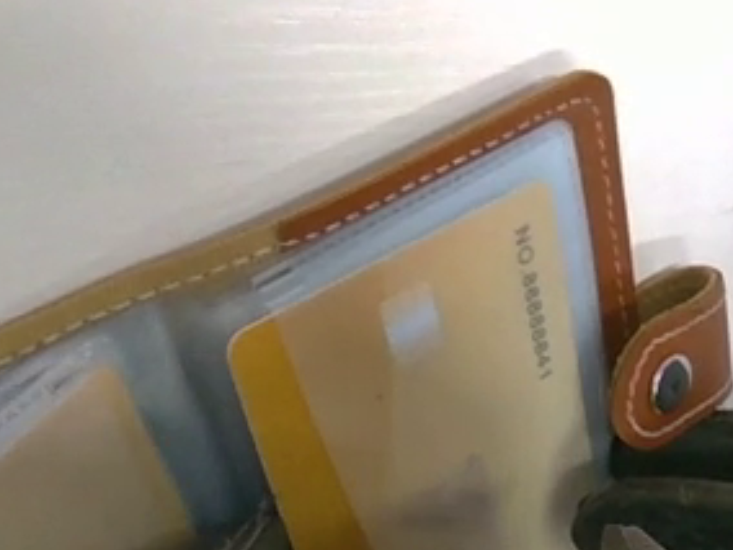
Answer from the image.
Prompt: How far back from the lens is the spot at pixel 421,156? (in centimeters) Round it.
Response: 16 cm

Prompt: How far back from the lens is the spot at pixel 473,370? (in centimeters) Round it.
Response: 16 cm

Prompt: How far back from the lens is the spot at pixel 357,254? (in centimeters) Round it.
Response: 15 cm

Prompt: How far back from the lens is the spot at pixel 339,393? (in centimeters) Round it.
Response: 15 cm

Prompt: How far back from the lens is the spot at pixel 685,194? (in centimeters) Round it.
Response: 19 cm

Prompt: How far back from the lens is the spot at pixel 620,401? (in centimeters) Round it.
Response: 17 cm

